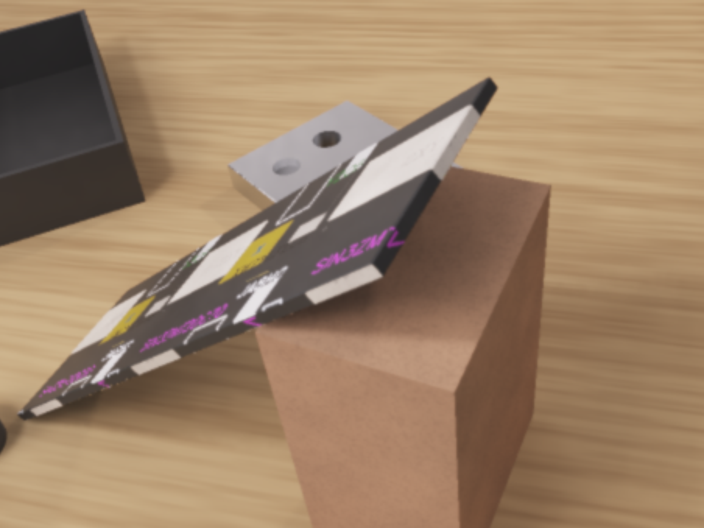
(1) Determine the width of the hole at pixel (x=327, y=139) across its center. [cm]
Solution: 1.8
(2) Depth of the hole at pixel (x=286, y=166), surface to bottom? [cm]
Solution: 0.6
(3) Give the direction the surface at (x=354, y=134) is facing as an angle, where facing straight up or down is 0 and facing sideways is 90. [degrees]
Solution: 0
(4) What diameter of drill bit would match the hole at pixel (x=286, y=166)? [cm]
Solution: 1.7
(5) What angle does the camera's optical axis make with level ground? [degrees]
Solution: 43
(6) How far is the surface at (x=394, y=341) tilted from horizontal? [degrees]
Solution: 0
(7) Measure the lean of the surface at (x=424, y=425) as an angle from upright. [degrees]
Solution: 0
